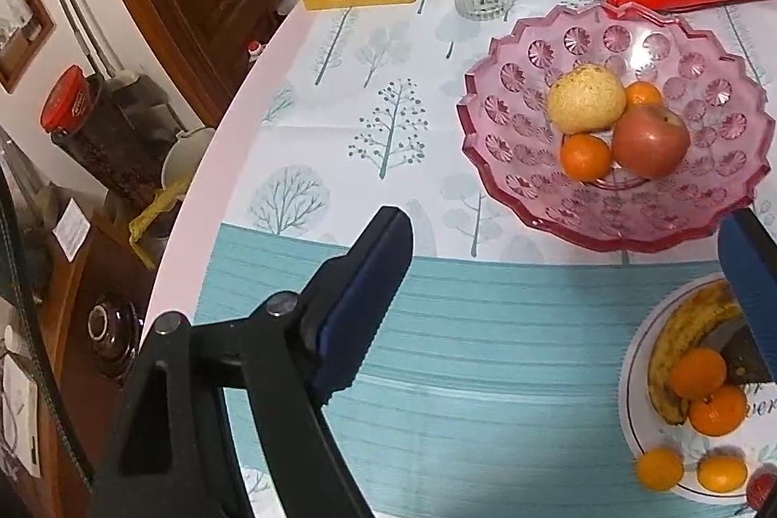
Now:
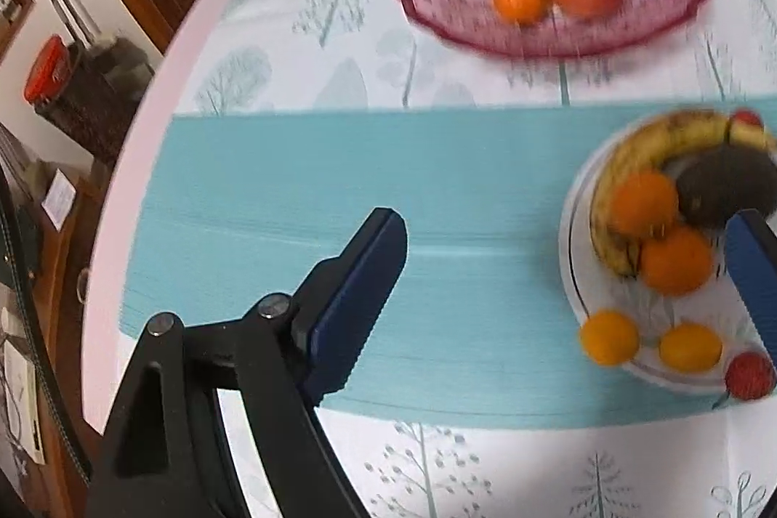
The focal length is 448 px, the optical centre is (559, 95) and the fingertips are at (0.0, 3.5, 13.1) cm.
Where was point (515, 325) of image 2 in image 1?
[578, 459]
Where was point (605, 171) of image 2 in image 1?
[663, 334]
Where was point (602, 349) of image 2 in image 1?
[652, 475]
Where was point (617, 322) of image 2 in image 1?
[665, 456]
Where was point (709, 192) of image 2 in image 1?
[752, 360]
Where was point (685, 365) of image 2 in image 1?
[718, 485]
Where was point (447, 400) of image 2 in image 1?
[515, 513]
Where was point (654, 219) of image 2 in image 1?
[707, 390]
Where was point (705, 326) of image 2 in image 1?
[734, 456]
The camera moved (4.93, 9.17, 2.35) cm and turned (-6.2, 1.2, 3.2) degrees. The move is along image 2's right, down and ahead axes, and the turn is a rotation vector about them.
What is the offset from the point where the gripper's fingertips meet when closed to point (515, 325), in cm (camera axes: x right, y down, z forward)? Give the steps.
In image 1: (578, 459)
Lens distortion: too large to triangulate
Estimated depth: about 24.7 cm
Right of the camera: about -2.7 cm
Down from the camera: about 14.0 cm
From the fingertips = (right, down, depth) - fingertips = (-2.7, 14.0, 24.7) - (0.0, 3.5, 13.1) = (-2.7, 10.5, 11.6) cm
Is that point where the fingertips would close? no
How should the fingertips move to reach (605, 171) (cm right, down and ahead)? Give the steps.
In image 1: (663, 334)
Lens distortion: too large to triangulate
Estimated depth: about 28.1 cm
Right of the camera = (x - centre x) * depth / focal length = (605 - 559) * 28.1 / 448 = 2.9 cm
Down from the camera = (y - centre y) * depth / focal length = (171 - 95) * 28.1 / 448 = 4.8 cm
From the fingertips = (right, down, depth) - fingertips = (2.9, 4.8, 28.1) - (0.0, 3.5, 13.1) = (2.9, 1.3, 15.0) cm
Is that point where the fingertips would close? no
